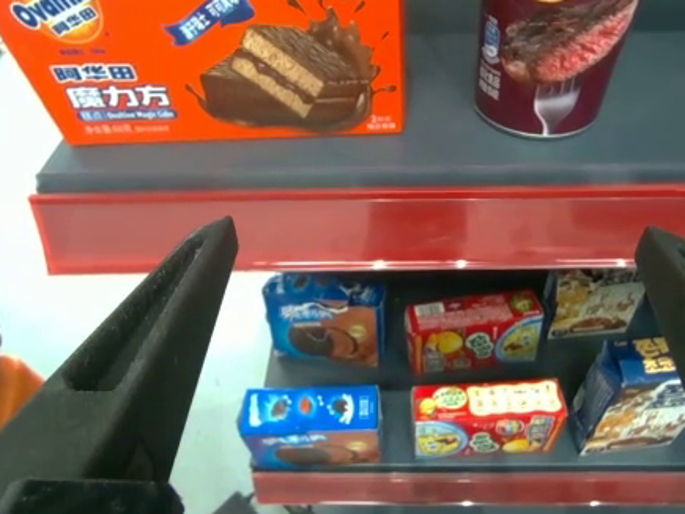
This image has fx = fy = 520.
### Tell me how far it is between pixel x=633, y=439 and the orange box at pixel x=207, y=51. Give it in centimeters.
It's about 51cm.

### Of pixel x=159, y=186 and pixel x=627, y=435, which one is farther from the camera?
Pixel x=627, y=435 is the more distant one.

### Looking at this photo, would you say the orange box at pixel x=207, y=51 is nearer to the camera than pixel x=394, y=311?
Yes.

